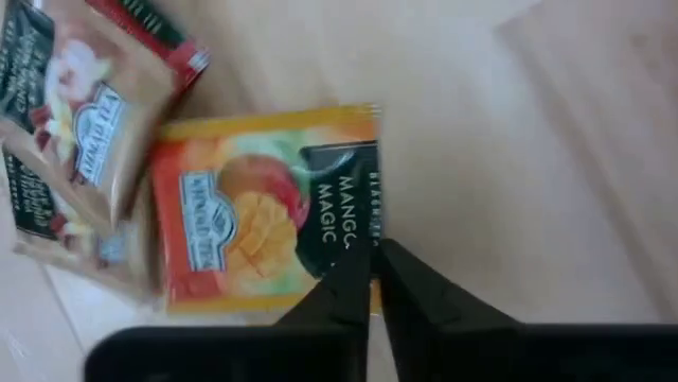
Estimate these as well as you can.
### Width across the orange-yellow tea sachet, please.
about 0.068 m

### Could you estimate how far the orange-yellow tea sachet is from the camera?
about 0.101 m

